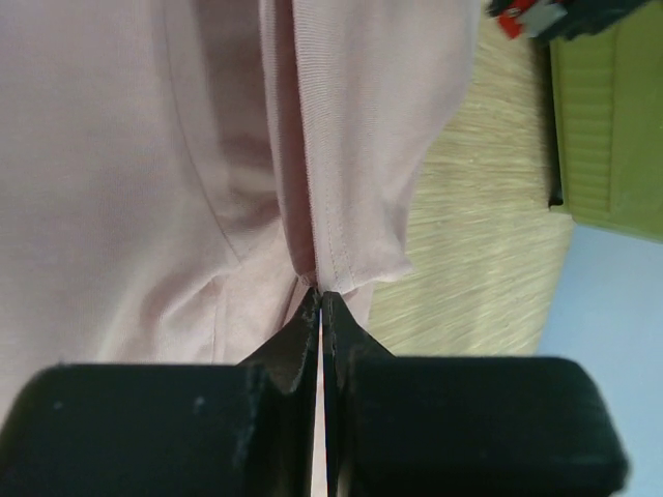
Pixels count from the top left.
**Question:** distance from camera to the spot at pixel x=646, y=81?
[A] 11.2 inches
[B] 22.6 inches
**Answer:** [A] 11.2 inches

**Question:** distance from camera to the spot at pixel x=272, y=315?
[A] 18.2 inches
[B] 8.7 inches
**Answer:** [B] 8.7 inches

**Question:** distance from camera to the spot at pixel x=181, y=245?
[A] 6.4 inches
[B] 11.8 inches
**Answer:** [A] 6.4 inches

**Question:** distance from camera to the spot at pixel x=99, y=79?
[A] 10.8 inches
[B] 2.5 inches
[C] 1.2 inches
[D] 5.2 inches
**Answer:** [D] 5.2 inches

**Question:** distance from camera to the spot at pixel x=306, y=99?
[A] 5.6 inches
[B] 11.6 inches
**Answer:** [A] 5.6 inches

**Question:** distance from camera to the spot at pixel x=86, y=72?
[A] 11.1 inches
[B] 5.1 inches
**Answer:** [B] 5.1 inches

